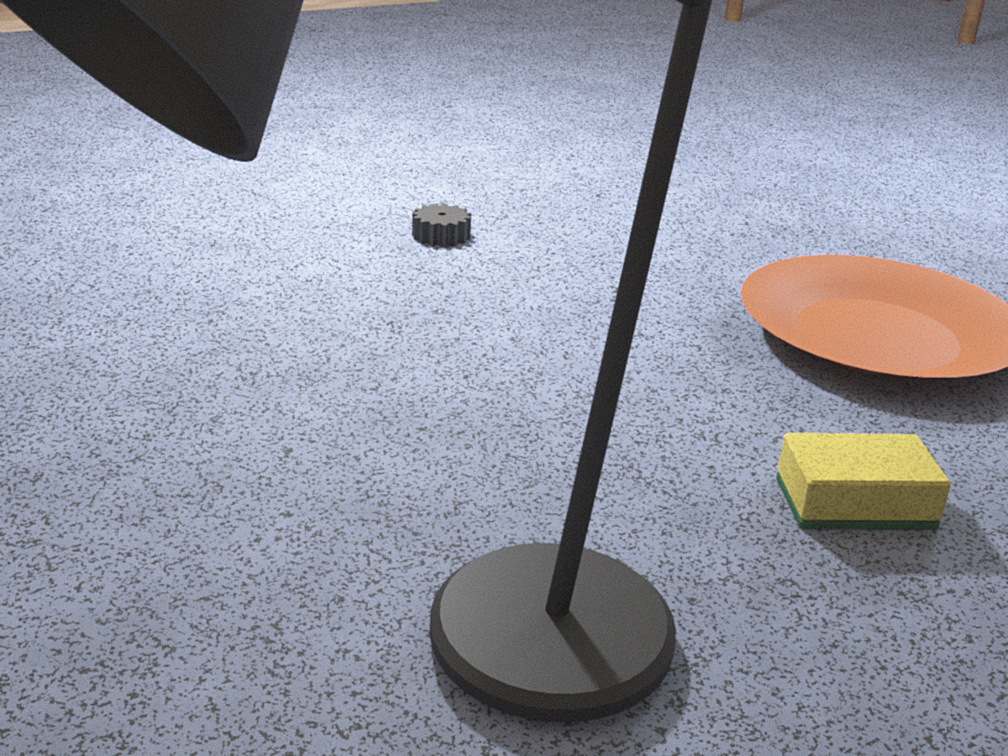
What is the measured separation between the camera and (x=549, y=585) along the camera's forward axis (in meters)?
0.604

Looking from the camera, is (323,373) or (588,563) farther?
(323,373)

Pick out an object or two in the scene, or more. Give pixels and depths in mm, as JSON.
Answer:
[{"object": "gear", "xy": [441, 225], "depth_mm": 1032}]

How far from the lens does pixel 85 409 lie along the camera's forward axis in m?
0.768

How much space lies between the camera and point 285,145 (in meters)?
1.269

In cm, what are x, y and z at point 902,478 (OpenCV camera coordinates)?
(23.3, 5.9, 67.9)

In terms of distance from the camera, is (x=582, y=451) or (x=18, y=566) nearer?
(x=582, y=451)

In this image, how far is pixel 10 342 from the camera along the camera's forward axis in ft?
2.769

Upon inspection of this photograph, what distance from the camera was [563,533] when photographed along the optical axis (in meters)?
0.570

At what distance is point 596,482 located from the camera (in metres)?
0.558

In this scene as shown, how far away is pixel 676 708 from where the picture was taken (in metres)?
0.556

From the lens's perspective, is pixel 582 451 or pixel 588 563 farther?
pixel 588 563

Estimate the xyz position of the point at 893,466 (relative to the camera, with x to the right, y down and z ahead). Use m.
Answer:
(0.231, 0.053, 0.690)

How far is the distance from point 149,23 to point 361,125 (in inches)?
43.88

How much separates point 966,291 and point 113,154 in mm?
845

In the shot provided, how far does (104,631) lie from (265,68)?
38.4cm

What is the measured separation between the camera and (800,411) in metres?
0.813

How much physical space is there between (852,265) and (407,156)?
499 millimetres
